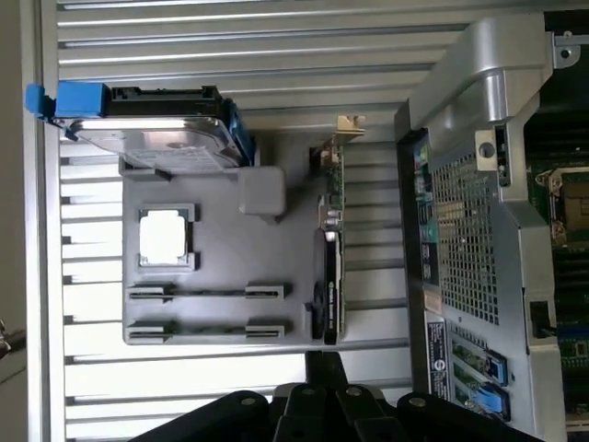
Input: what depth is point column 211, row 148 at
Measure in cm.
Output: Approximately 25.8 centimetres
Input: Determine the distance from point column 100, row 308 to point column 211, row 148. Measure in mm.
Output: Approximately 218 millimetres
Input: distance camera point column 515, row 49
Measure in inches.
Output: Approximately 7.8 inches
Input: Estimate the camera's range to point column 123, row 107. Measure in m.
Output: Approximately 0.210 metres
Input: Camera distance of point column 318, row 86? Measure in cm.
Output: Approximately 37.5 centimetres
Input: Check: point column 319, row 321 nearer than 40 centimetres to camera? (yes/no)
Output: Yes
